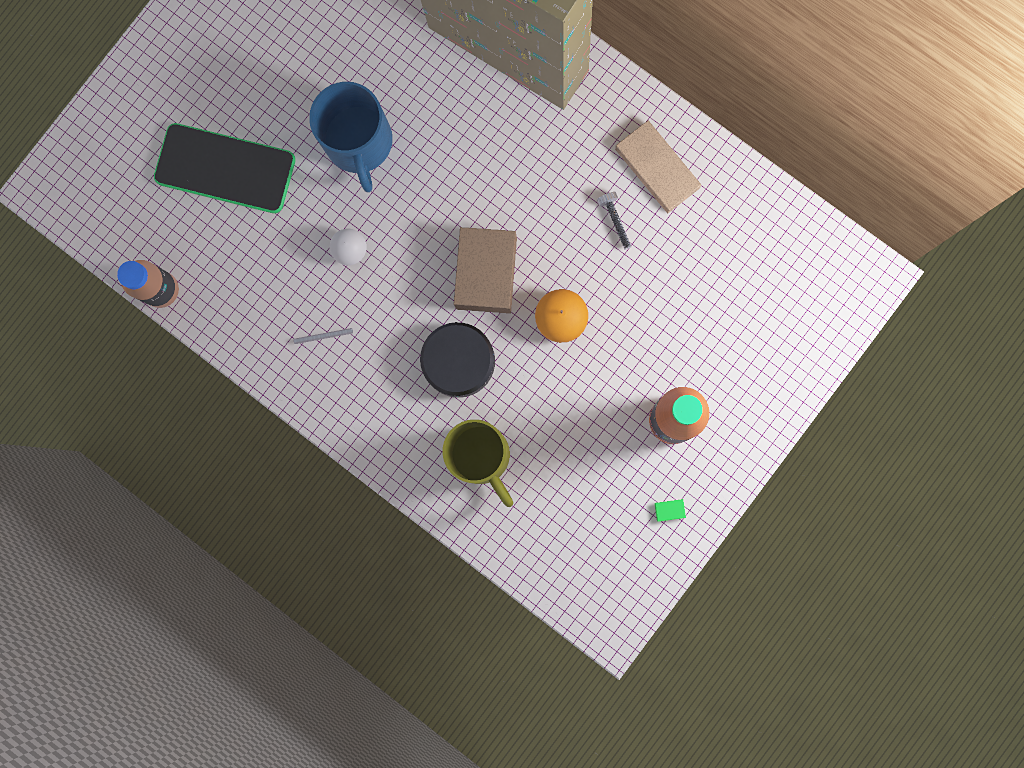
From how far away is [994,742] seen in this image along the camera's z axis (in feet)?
7.570

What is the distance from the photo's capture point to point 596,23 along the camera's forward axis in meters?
1.770

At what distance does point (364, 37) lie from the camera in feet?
5.105

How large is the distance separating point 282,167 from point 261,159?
27 millimetres

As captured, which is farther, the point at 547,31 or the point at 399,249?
the point at 399,249

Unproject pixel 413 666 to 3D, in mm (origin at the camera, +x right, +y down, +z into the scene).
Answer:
(-179, 514, 2361)

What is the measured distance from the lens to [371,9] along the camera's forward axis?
5.114 feet

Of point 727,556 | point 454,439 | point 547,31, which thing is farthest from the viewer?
point 727,556

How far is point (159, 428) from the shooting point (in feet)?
7.933

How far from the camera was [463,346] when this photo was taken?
58.38 inches

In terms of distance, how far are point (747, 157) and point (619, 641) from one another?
0.583 m

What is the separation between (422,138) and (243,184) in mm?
219

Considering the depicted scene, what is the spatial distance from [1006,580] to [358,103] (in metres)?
1.502

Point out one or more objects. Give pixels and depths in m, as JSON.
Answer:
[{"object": "block", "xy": [670, 510], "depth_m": 1.481}, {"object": "mug", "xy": [478, 455], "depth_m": 1.502}]

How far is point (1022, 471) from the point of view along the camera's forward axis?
7.700 feet

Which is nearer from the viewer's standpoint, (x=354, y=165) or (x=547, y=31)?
(x=547, y=31)

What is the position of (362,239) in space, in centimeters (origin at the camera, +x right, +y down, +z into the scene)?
(-17.3, -16.8, 150.3)

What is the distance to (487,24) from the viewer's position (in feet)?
4.602
